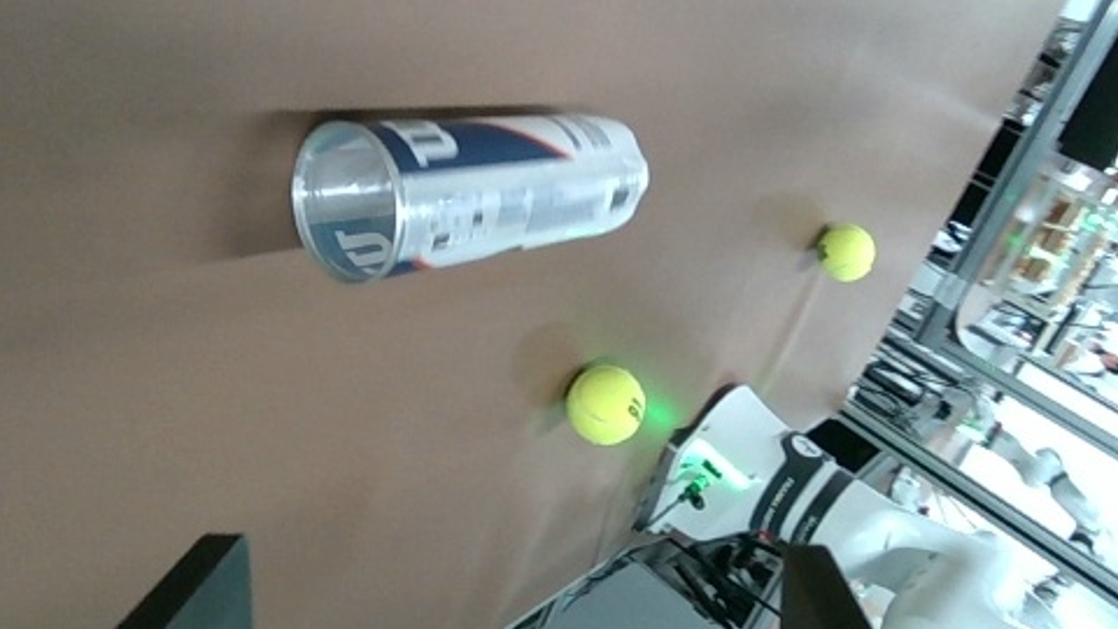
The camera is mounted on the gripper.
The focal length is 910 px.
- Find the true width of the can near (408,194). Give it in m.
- Somewhere near 0.069 m.
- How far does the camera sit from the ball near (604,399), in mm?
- Depth: 752 mm.
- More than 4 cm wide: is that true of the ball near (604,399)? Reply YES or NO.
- YES.
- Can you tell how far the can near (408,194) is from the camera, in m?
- 0.397 m.
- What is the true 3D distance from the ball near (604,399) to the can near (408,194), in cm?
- ~39.8 cm
